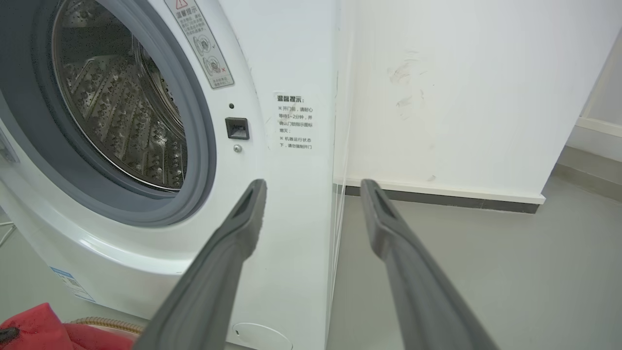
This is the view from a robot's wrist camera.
Operator: Assess if the spot at pixel (298, 337) is at a larger distance from the camera than the spot at pixel (275, 116). Reply YES or NO.
Robot: YES
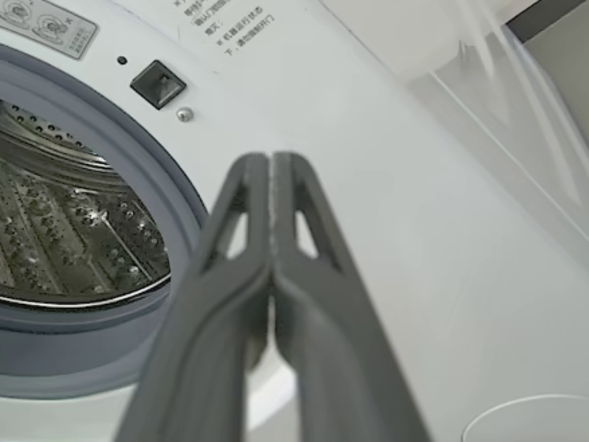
Operator: Assess if the spot at pixel (55, 251) is at a larger distance from the camera than the spot at pixel (16, 6). Reply YES or NO.
Robot: YES
